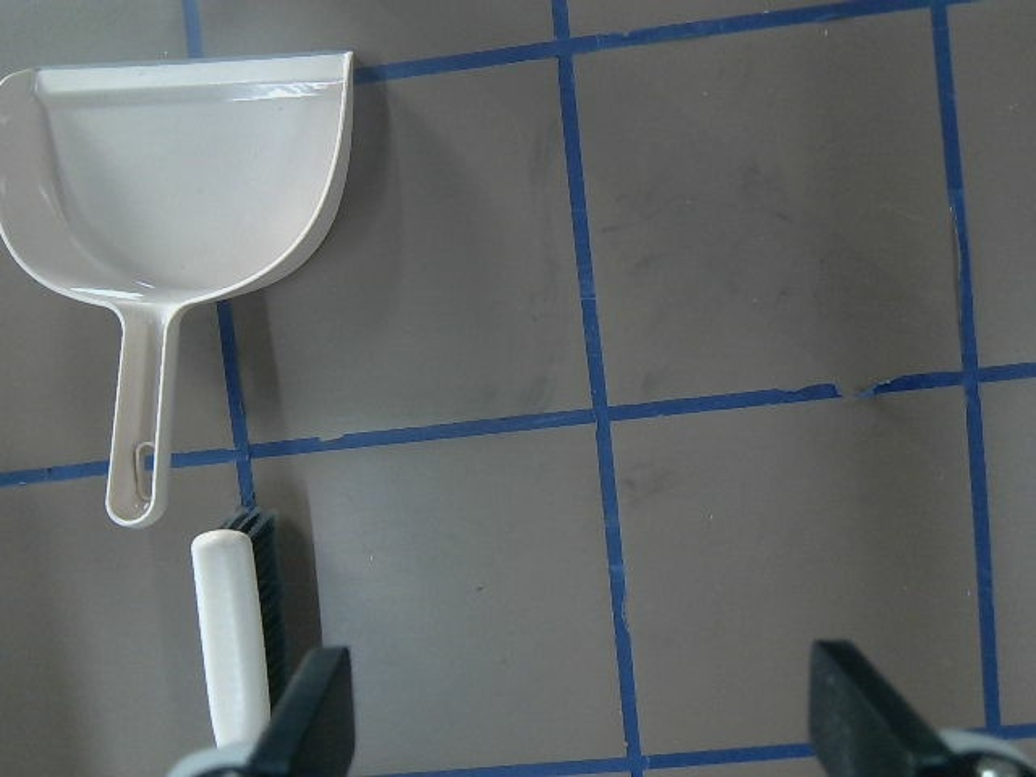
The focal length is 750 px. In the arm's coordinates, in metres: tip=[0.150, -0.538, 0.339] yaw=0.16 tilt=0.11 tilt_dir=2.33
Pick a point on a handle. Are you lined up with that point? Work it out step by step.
Handle: at (141, 429)
Going straight down, the gripper lands at: (575, 475)
Offset right in the image: about -0.255 m
Offset up in the image: about 0.038 m
Image right, in the arm's axes = (cos(yaw), sin(yaw)) = (cos(0.16), sin(0.16)) = (0.987, 0.159)
Image up, in the arm's axes = (-sin(yaw), cos(yaw)) = (-0.159, 0.987)
Move = offset right * image right + offset up * image up = -0.255 * (0.987, 0.159) + 0.038 * (-0.159, 0.987) = (-0.258, -0.003) m
Target = tip + move = (0.150, -0.538) + (-0.258, -0.003) = (-0.108, -0.541) m
Distance to move = sqrt((-0.258)^2 + (-0.003)^2) = 0.258 m
Lined up (within 0.02 m)? 0.258 >= 0.02, so no
